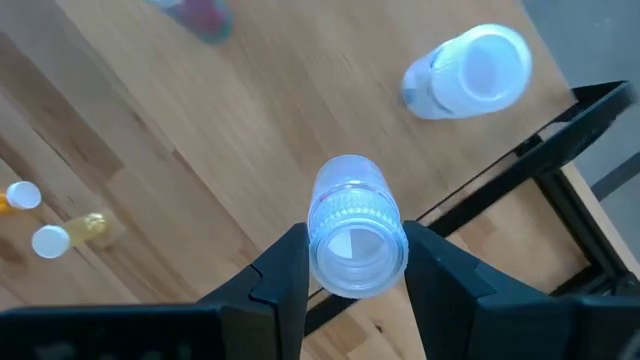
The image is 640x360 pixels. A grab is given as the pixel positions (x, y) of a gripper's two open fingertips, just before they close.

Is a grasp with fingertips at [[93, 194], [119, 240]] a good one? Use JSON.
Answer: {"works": false, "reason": "misses"}

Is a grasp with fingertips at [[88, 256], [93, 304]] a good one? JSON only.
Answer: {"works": false, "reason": "misses"}

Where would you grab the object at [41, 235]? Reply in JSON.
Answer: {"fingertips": [[60, 208], [87, 254]]}

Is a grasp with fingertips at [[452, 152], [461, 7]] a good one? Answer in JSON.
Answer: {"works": true}

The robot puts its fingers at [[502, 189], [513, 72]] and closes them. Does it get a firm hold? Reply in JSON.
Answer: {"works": false, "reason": "slips"}

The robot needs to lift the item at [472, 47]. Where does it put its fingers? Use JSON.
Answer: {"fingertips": [[438, 18], [468, 137]]}

